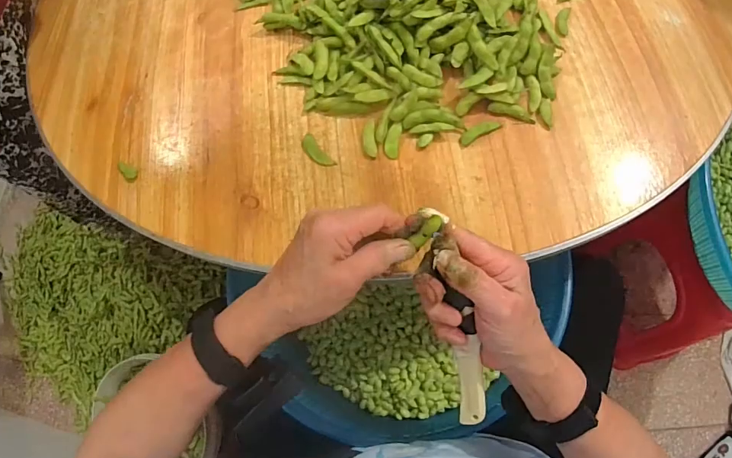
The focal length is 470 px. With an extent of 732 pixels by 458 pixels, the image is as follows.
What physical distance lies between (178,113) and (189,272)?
700 millimetres

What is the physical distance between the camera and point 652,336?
767 millimetres

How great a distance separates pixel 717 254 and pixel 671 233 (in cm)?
16.6

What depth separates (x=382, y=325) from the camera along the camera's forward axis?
60.0 cm

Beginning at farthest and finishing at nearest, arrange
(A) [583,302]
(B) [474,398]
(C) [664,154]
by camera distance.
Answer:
(A) [583,302], (C) [664,154], (B) [474,398]

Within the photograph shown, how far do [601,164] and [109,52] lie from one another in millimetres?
600

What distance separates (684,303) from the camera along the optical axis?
69.1 cm

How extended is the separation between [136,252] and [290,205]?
91.2 cm

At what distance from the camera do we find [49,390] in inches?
45.37

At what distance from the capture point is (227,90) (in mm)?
476

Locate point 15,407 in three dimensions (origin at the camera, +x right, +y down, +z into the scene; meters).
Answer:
(-1.171, 0.574, 1.153)

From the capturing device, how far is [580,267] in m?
0.600

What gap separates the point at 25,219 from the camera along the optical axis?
4.433 feet

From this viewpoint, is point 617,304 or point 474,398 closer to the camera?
point 474,398

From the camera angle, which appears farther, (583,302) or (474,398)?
(583,302)

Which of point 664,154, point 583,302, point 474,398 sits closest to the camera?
point 474,398

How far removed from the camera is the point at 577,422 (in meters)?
0.327

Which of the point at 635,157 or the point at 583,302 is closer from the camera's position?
the point at 635,157

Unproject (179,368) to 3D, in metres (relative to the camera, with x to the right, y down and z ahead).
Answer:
(-0.137, 0.101, 0.314)

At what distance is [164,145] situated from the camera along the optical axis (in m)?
0.466

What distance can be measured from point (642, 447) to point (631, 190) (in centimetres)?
23.7

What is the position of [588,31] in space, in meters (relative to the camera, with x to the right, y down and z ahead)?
(0.252, -0.228, 0.456)

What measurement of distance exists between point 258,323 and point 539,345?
0.206 m
